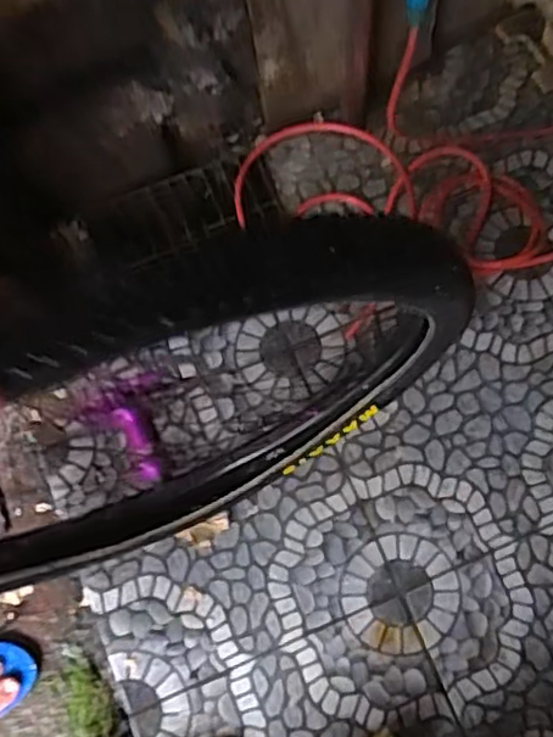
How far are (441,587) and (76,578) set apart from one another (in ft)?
1.672

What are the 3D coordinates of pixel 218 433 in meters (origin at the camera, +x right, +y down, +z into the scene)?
(-0.082, 0.097, 1.140)

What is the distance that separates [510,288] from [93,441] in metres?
0.657

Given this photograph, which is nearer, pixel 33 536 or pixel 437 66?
pixel 33 536

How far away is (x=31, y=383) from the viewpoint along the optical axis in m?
0.458

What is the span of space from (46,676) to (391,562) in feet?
1.638

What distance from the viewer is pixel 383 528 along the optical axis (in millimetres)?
1066

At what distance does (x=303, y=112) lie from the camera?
4.143 feet

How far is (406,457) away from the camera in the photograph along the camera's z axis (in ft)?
3.589

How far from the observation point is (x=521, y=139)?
1241 millimetres

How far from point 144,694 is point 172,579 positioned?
0.154m

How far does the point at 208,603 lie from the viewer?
3.437 ft

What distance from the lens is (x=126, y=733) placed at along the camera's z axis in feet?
3.305

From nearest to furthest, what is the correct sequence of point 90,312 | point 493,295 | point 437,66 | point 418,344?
point 90,312 < point 418,344 < point 493,295 < point 437,66

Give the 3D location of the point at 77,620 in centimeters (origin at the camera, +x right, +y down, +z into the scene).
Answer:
(-27.5, 35.3, 108.1)

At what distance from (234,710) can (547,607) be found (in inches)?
17.51

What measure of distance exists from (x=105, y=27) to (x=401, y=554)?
0.806 m

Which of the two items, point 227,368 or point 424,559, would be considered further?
point 227,368

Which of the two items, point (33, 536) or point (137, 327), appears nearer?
point (137, 327)

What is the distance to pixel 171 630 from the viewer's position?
3.404 ft

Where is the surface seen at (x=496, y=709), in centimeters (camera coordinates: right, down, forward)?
(29.2, 45.4, 96.5)

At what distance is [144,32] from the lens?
1082mm

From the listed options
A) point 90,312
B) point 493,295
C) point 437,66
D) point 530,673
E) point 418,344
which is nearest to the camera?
point 90,312
